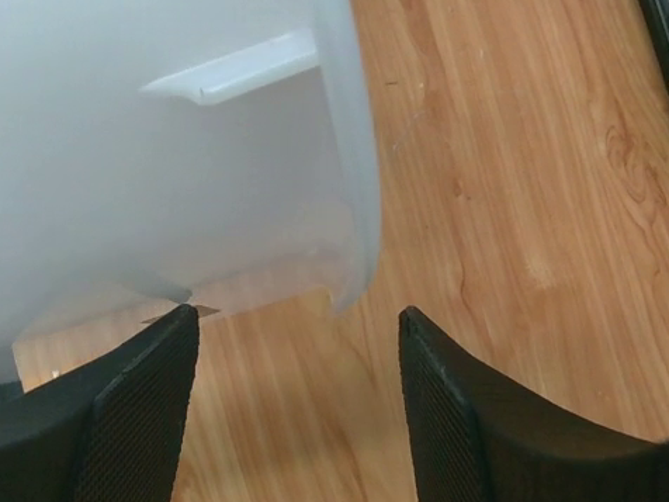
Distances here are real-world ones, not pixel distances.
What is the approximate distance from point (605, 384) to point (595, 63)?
7.26 inches

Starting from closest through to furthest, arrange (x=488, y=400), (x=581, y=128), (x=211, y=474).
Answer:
(x=488, y=400) < (x=211, y=474) < (x=581, y=128)

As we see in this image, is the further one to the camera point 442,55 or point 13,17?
point 442,55

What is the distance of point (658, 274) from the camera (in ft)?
1.132

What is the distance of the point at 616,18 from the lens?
35.8 cm

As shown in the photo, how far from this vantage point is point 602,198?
0.348 meters

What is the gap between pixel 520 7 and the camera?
0.357m

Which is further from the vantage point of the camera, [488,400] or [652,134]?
[652,134]

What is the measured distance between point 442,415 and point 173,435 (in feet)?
0.195

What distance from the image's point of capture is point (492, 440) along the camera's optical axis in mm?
73

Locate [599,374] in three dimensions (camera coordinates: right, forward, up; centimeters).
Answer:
(14.7, 33.9, -6.9)

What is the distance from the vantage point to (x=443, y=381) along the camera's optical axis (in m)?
0.097

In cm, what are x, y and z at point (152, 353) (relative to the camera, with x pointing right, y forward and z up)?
(-3.4, 11.2, -1.9)

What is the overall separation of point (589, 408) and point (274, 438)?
0.571 feet

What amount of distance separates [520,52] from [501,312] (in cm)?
15.2

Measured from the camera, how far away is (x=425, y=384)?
0.111 metres

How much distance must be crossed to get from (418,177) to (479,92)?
63mm

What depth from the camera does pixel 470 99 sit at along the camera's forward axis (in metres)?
0.351

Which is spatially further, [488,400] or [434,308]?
[434,308]

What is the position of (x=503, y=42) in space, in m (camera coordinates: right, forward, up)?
(0.099, 0.354, 0.122)

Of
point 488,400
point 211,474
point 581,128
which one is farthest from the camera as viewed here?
point 581,128

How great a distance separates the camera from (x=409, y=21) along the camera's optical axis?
0.353m
